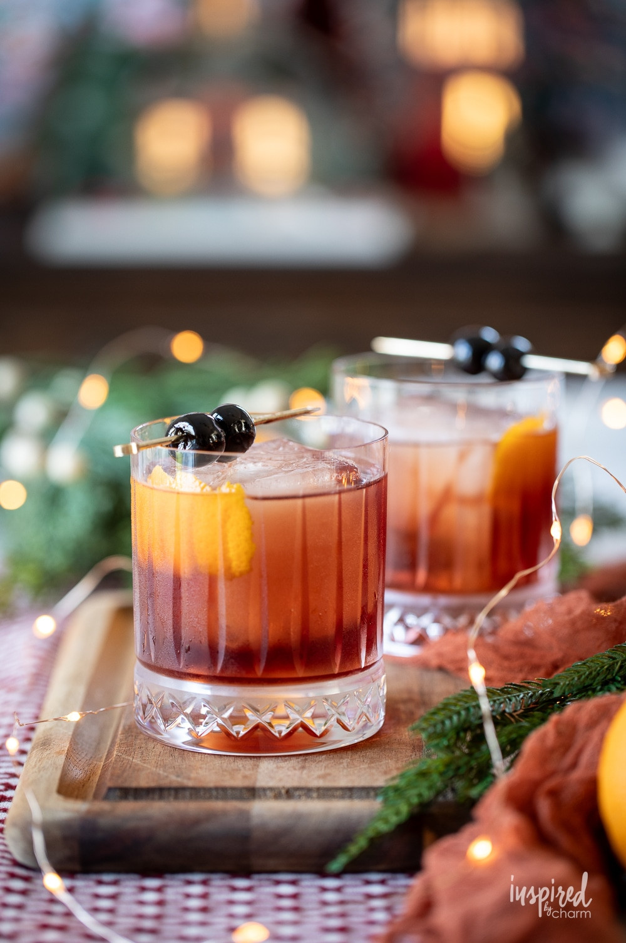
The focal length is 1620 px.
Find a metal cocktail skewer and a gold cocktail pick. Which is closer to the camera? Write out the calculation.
Metal cocktail skewer: at (526, 358), depth ≈ 65.9 cm
Gold cocktail pick: at (175, 438), depth ≈ 51.6 cm
Compare the depths: 51.6 < 65.9
Answer: gold cocktail pick
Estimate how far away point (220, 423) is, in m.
0.519
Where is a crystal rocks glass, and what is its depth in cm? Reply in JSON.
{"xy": [261, 589], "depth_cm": 52.2}
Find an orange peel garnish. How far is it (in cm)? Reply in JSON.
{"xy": [523, 493], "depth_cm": 64.1}
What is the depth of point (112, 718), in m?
0.562
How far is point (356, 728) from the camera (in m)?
0.538
